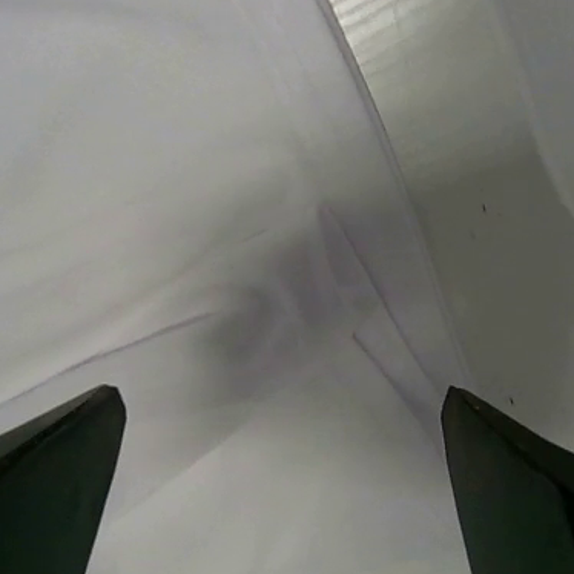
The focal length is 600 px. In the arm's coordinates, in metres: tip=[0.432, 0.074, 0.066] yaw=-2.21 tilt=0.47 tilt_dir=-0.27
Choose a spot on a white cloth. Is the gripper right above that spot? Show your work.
White cloth: at (100, 172)
Going straight down, the gripper lands at: (318, 319)
Offset right in the picture ~ -0.067 m
Offset up in the picture ~ 0.045 m
Picture right, in the arm's axes = (cos(yaw), sin(yaw)) = (cos(-2.21), sin(-2.21)) = (-0.597, -0.803)
Picture up, in the arm's axes = (-sin(yaw), cos(yaw)) = (0.803, -0.597)
Move = offset right * picture right + offset up * picture up = -0.067 * (-0.597, -0.803) + 0.045 * (0.803, -0.597) = (0.076, 0.027) m
Goal = tip + move = (0.432, 0.074) + (0.076, 0.027) = (0.508, 0.101) m
Distance to move = sqrt(0.076**2 + 0.027**2) = 0.081 m
Lined up (within 0.02 m)? 0.081 >= 0.02, so no
